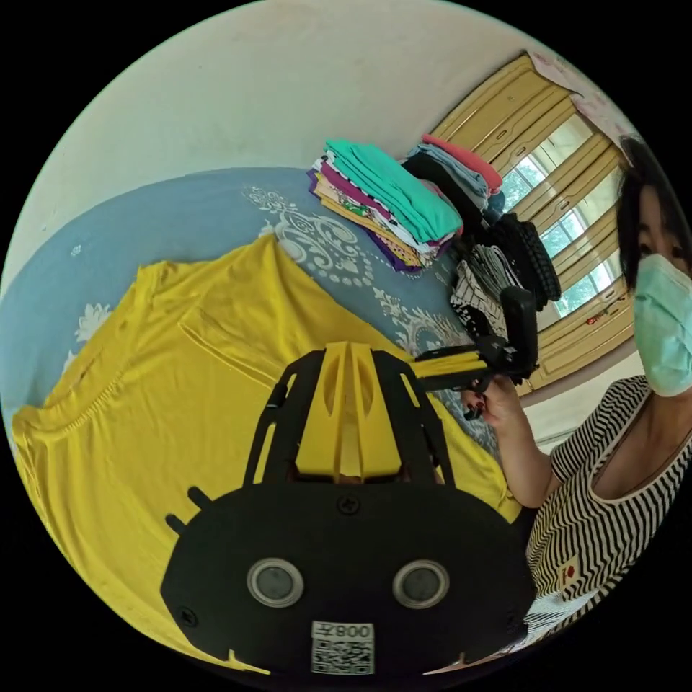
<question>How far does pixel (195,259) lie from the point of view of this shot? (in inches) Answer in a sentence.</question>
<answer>As far as I can tell, pixel (195,259) is 7.9 in from the camera.</answer>
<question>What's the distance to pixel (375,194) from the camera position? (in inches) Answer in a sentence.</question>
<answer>Relative to the camera, pixel (375,194) sits at a depth of 13.2 in.</answer>
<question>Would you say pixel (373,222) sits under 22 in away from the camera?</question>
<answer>yes</answer>
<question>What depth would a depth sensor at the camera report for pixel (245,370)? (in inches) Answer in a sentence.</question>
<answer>Pixel (245,370) sits 7.1 in from the camera.</answer>
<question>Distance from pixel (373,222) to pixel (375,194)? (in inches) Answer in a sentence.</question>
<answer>The distance separating pixel (375,194) and pixel (373,222) is roughly 2.6 in.</answer>
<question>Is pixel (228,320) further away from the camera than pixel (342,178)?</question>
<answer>no</answer>
